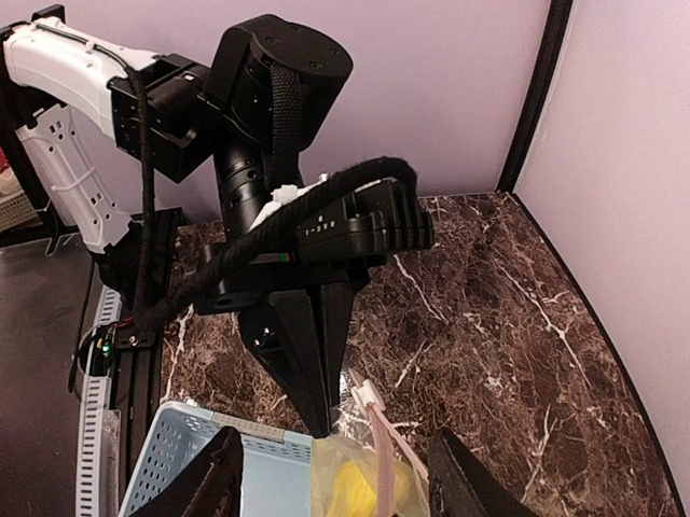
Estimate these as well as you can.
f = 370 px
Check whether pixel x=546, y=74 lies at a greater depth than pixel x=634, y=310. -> Yes
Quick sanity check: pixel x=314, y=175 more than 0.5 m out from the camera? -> Yes
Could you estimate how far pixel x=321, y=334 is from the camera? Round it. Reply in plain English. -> About 0.18 m.
